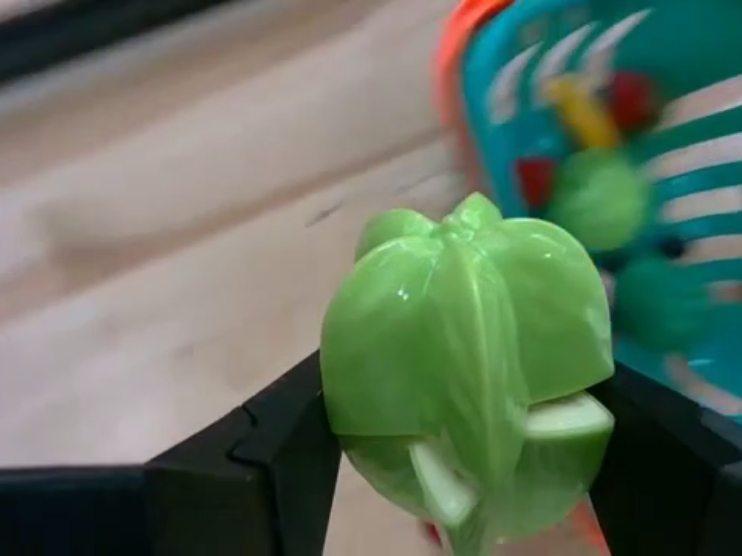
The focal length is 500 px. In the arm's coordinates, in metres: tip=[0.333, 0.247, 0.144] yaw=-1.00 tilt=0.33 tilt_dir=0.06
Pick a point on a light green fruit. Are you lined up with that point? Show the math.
Light green fruit: pixel (469, 334)
Where the gripper would land: (465, 370)
Offset right in the image ≈ -0.008 m
Offset up in the image ≈ 0.013 m
Image right, in the arm's axes = (cos(yaw), sin(yaw)) = (cos(-1.00), sin(-1.00)) = (0.540, -0.841)
Image up, in the arm's axes = (-sin(yaw), cos(yaw)) = (0.841, 0.540)
Move = offset right × image right + offset up × image up = -0.008 × (0.540, -0.841) + 0.013 × (0.841, 0.540) = (0.007, 0.014) m
Target = tip + move = (0.333, 0.247) + (0.007, 0.014) = (0.340, 0.261) m
Distance to move = √(0.007² + 0.014²) = 0.016 m
Lined up (within 0.02 m)? 0.016 < 0.02, so yes
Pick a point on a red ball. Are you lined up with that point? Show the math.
Red ball: pixel (634, 101)
Where the gripper would land: (465, 370)
Offset right in the image ≈ 0.123 m
Offset up in the image ≈ 0.102 m
Image right, in the arm's axes = (cos(yaw), sin(yaw)) = (cos(-1.00), sin(-1.00)) = (0.540, -0.841)
Image up, in the arm's axes = (-sin(yaw), cos(yaw)) = (0.841, 0.540)
Move = offset right × image right + offset up × image up = 0.123 × (0.540, -0.841) + 0.102 × (0.841, 0.540) = (0.152, -0.048) m
Target = tip + move = (0.333, 0.247) + (0.152, -0.048) = (0.485, 0.199) m
Distance to move = √(0.152² + (-0.048)²) = 0.159 m
Lined up (within 0.02 m)? 0.159 ≥ 0.02, so no
